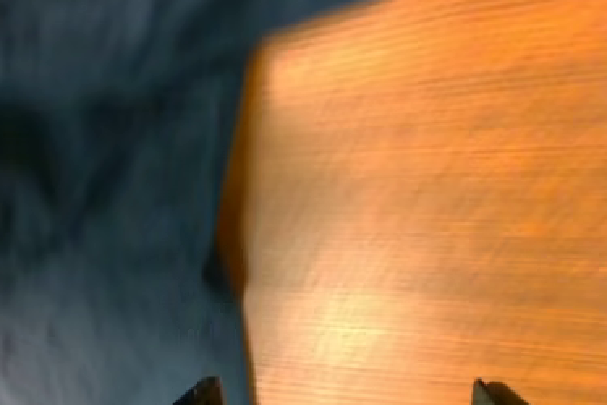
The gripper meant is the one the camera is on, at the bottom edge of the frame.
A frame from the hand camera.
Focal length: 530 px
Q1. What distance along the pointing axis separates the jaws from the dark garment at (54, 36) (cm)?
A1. 15.8

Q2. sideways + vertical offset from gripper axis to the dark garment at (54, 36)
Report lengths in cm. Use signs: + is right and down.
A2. (-13.1, -4.7)

